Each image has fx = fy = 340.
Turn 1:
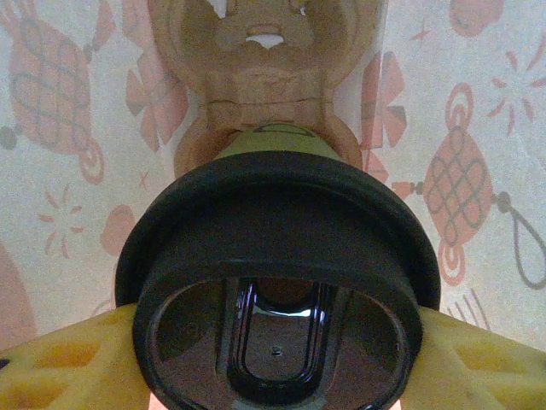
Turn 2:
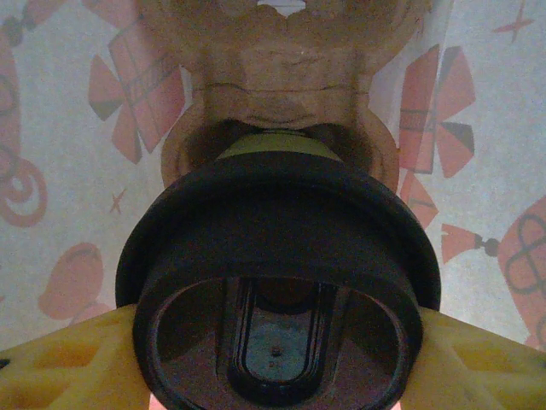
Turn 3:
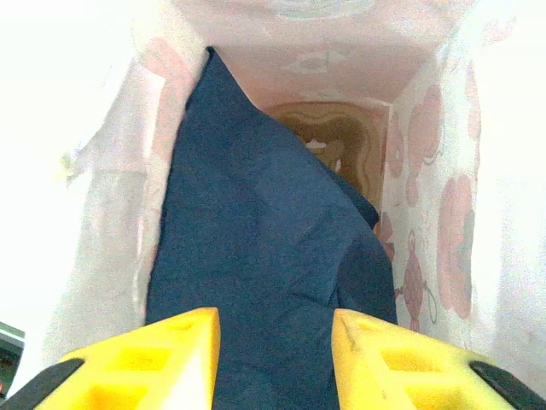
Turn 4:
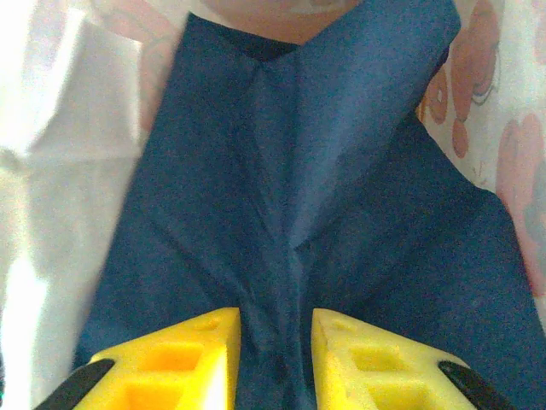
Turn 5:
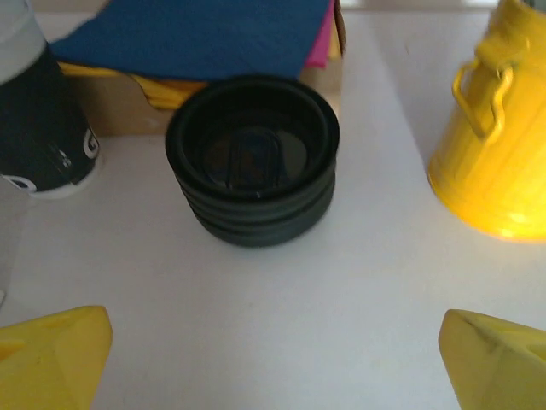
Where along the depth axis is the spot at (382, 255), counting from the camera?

193 mm

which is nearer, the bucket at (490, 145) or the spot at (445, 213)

the bucket at (490, 145)

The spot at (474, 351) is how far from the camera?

80 mm

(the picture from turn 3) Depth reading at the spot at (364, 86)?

226 mm

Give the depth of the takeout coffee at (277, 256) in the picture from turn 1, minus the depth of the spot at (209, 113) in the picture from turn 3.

-102 mm

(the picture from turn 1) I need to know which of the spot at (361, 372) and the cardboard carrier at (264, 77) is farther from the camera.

the cardboard carrier at (264, 77)

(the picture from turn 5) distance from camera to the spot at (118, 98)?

247 mm

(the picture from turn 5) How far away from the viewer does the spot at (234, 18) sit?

251 mm

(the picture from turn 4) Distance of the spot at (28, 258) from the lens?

73 mm

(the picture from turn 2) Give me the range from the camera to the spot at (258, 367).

83 mm

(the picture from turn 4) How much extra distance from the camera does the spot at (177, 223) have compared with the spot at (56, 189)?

28 mm

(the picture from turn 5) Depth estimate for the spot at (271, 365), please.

163 mm

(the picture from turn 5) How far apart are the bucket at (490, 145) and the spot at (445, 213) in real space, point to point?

56 mm

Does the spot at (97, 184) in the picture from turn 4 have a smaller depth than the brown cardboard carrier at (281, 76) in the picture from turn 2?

yes

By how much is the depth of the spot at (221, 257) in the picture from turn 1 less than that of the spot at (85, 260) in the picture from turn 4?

25 mm

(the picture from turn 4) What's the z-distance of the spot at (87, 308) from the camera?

91 mm

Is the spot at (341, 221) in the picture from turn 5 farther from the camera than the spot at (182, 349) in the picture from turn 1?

yes

